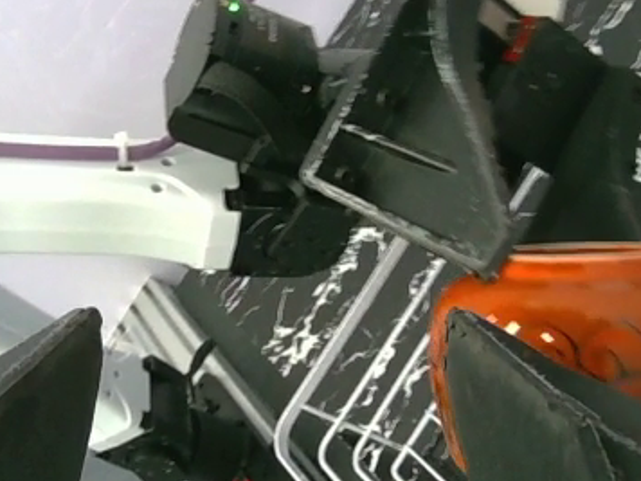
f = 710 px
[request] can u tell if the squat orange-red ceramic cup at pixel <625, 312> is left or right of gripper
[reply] Right
